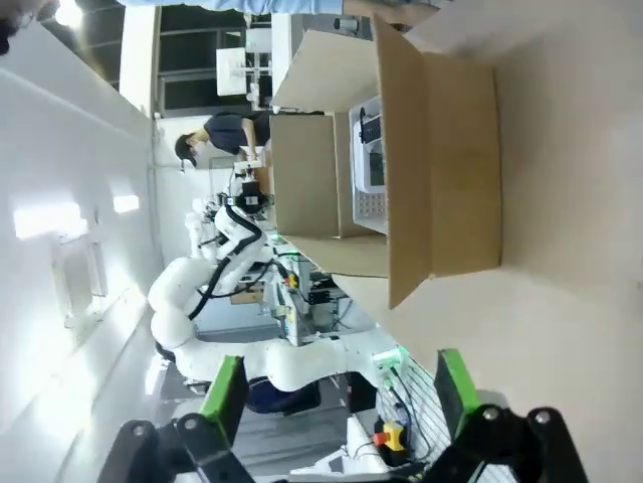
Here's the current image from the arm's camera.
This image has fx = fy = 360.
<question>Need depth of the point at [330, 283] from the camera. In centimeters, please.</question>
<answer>268.0</answer>
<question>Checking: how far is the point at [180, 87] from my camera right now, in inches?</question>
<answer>205.3</answer>
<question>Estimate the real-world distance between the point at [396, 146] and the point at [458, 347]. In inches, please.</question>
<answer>13.9</answer>
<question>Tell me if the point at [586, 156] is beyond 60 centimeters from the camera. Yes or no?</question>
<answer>no</answer>
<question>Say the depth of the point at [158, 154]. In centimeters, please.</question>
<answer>524.1</answer>
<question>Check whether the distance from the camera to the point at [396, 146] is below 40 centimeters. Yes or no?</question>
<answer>yes</answer>
